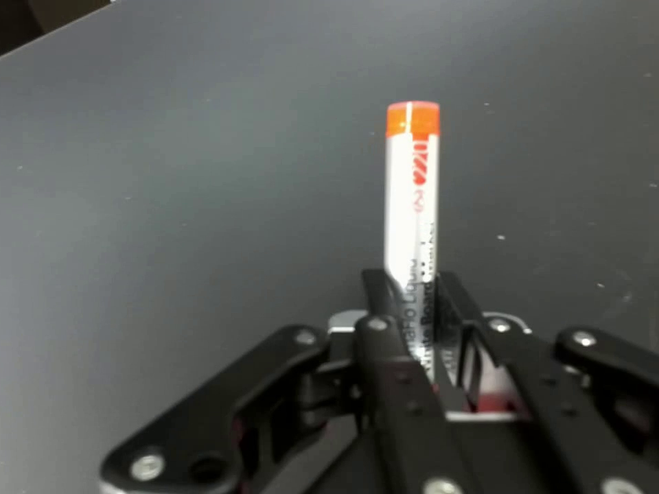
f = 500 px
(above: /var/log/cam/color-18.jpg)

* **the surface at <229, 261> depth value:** 23.0 centimetres
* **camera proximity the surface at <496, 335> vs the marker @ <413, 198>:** The surface at <496, 335>
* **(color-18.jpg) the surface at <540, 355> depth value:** 11.0 centimetres
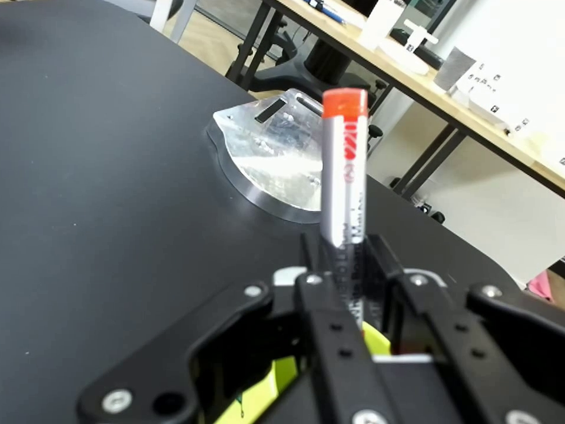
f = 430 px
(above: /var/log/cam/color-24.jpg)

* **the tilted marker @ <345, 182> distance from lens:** 16.2 centimetres
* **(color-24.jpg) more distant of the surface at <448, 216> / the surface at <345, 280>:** The surface at <448, 216>
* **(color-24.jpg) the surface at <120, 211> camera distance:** 32.4 centimetres
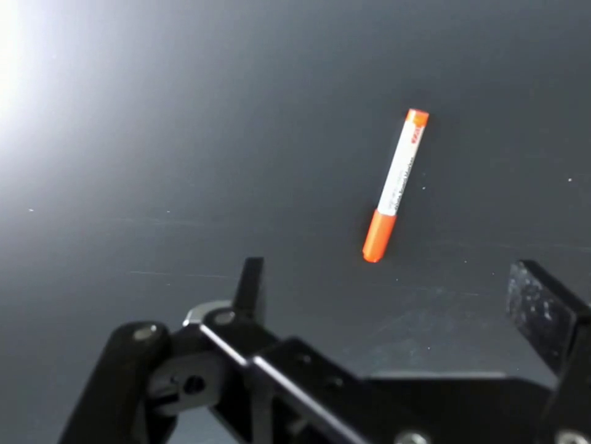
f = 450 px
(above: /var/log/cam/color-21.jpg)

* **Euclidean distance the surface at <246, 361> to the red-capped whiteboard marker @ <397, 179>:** 31.1 centimetres
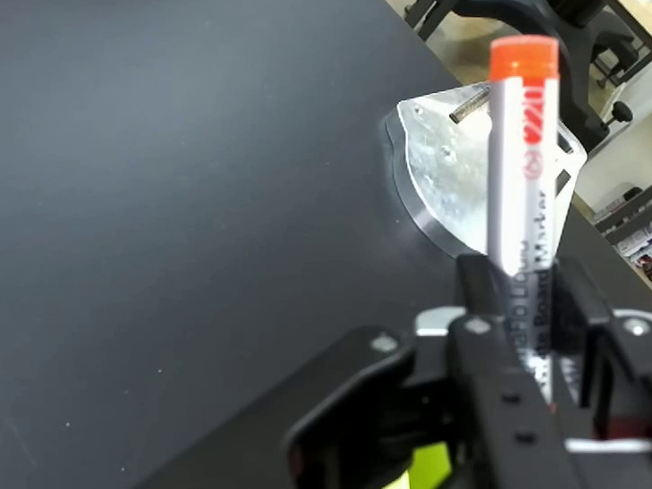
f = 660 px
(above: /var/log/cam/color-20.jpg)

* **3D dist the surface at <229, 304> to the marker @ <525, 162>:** 26.0 centimetres
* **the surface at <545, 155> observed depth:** 15.5 centimetres
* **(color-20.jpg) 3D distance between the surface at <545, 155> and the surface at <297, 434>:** 9.6 centimetres
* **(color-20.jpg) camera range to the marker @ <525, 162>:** 15.6 centimetres
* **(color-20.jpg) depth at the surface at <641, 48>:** 264.2 centimetres
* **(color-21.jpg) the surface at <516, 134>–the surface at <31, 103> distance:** 42.0 centimetres
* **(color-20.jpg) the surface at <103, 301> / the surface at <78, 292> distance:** 1.2 centimetres
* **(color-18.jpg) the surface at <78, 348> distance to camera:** 21.1 centimetres
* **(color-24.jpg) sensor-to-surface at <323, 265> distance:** 14.0 centimetres
